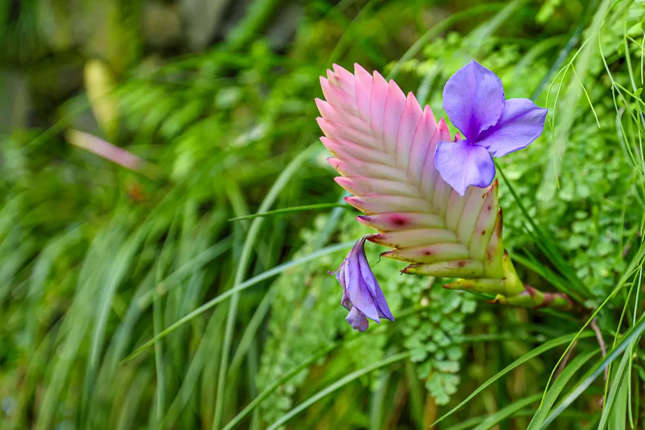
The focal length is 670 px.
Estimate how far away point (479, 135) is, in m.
0.271
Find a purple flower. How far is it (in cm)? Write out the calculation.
Pixel: (482, 127)
Opposite edges: (460, 194), (499, 79)
Size in pixels = sqrt((499 - 460)^2 + (194 - 79)^2) = 121 px
True size ≈ 4.8 cm
Distance = focal length * true size / size in pixels = 670 * 4.8 / 121 = 26.6 cm
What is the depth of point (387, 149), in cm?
28.1
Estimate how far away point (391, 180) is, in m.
0.283
